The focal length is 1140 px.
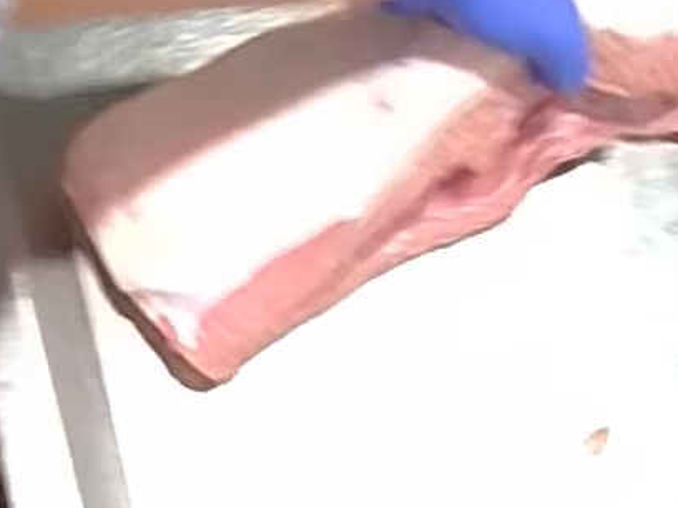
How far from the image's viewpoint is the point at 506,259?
0.555 metres

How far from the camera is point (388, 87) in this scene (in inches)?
19.36

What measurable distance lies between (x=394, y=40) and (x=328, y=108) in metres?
0.043

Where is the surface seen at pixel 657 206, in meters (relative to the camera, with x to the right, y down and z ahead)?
(0.158, -0.024, 0.563)

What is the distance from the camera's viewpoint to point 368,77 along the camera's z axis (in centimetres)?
49.6

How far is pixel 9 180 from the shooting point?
543 mm

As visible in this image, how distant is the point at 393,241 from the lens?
1.733ft

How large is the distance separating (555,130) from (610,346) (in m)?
0.107

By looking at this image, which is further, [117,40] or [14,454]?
[117,40]

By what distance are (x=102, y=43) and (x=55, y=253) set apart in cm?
11.1

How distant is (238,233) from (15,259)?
0.115 m

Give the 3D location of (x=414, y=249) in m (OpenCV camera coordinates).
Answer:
(0.036, -0.002, 0.538)

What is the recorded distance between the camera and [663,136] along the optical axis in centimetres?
56.8

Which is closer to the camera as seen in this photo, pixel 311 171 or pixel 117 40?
pixel 311 171

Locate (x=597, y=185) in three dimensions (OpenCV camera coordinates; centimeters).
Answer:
(12.9, -3.4, 56.4)

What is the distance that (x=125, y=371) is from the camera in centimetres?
53.8

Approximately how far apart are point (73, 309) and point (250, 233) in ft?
0.327

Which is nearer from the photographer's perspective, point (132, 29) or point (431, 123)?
point (431, 123)

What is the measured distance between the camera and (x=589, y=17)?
0.505m

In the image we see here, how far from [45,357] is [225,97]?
0.144 meters

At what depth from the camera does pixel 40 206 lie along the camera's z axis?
544 mm
